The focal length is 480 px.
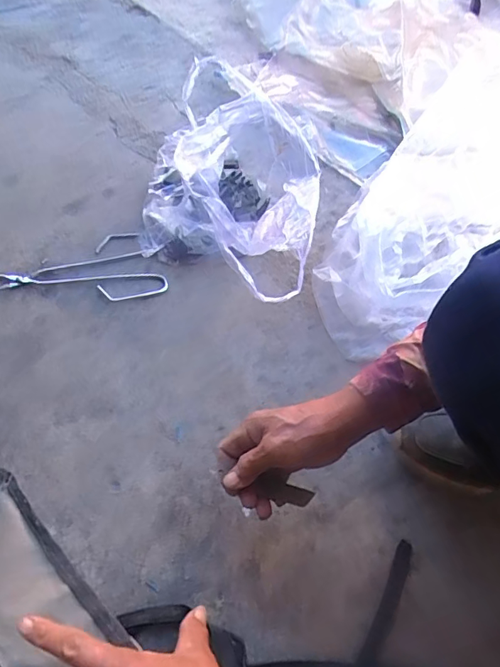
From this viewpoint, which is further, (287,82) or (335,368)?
(287,82)

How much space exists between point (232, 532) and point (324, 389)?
196 millimetres

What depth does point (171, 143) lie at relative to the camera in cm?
68.3

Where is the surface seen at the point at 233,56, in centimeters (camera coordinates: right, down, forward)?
(-2.8, -47.1, 81.8)

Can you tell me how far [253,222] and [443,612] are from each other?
0.487 metres

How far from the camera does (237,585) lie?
19.24 inches

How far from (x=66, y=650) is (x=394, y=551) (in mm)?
331

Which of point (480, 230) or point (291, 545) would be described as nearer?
point (291, 545)

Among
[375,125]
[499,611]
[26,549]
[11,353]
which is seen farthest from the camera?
[375,125]

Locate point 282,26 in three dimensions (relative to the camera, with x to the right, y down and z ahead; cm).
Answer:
(5.6, -52.8, 82.7)

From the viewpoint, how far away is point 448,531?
0.514m

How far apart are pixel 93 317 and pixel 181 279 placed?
0.402 ft

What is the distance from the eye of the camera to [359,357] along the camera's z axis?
597 mm

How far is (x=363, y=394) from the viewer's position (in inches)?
16.40

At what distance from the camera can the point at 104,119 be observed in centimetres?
74.0

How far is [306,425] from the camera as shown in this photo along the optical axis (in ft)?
1.350

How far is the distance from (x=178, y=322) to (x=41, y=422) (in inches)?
7.73

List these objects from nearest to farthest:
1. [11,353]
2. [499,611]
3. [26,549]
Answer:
[26,549] < [499,611] < [11,353]

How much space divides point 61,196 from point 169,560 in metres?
0.507

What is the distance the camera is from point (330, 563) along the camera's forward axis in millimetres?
504

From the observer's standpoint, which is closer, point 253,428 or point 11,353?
point 253,428

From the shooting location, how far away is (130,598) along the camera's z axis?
47.8 cm

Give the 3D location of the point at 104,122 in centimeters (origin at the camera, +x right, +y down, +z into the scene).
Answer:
(-22.3, -32.4, 73.8)
